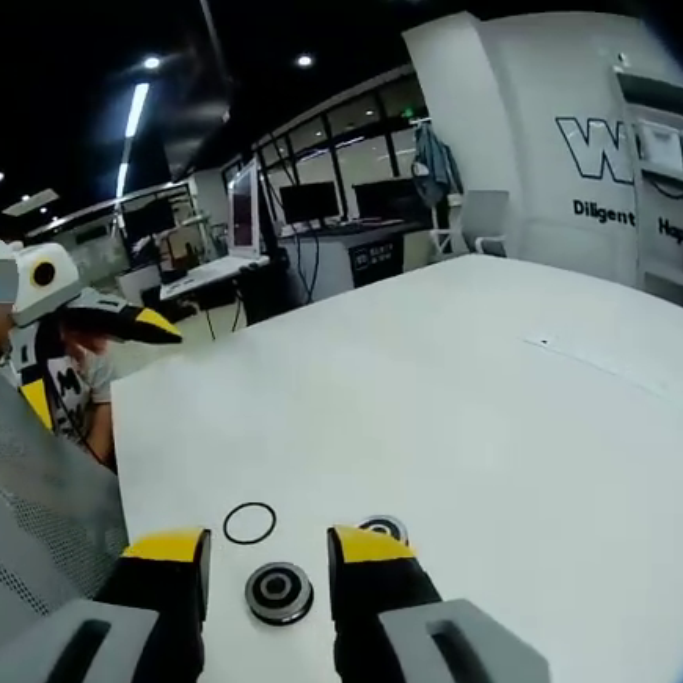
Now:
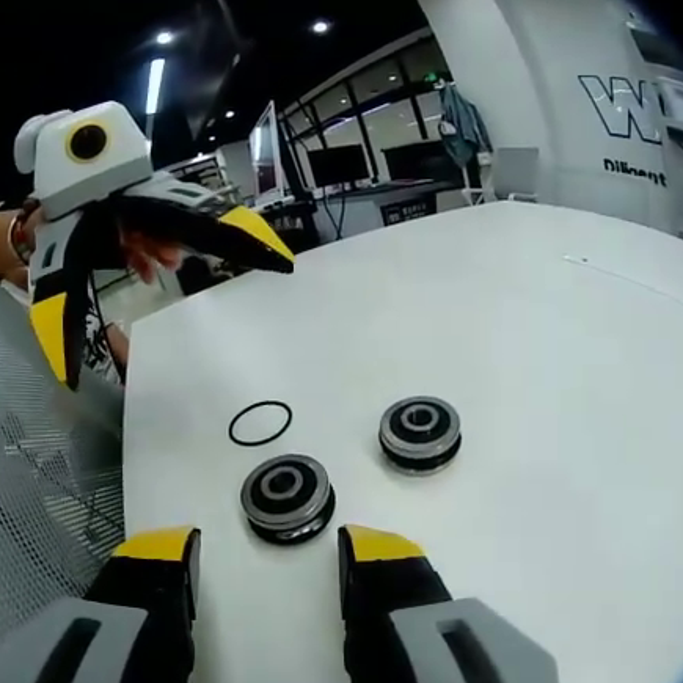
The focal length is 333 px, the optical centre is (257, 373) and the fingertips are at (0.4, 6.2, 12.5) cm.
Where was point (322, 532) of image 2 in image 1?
[307, 614]
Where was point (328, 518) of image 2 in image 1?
[310, 608]
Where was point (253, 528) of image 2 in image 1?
[254, 614]
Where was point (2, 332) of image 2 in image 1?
[4, 415]
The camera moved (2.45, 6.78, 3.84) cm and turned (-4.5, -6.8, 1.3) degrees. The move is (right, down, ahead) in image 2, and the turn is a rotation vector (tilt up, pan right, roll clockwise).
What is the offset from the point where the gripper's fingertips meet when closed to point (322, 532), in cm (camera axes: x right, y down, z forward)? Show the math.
In image 1: (307, 614)
Lens distortion: too large to triangulate
Depth ≈ 13.6 cm
Right of the camera ≈ 3.0 cm
Down from the camera ≈ 7.2 cm
Offset = (right, down, depth) - fingertips = (3.0, 7.2, 13.6) - (0.4, 6.2, 12.5) = (2.6, 1.0, 1.1) cm
Between the fingers? maybe
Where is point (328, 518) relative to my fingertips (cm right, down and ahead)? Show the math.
In image 1: (310, 608)
Lens distortion: too large to triangulate
Depth ≈ 13.4 cm
Right of the camera ≈ 3.2 cm
Down from the camera ≈ 6.4 cm
Offset = (right, down, depth) - fingertips = (3.2, 6.4, 13.4) - (0.4, 6.2, 12.5) = (2.8, 0.2, 0.9) cm
Between the fingers? maybe
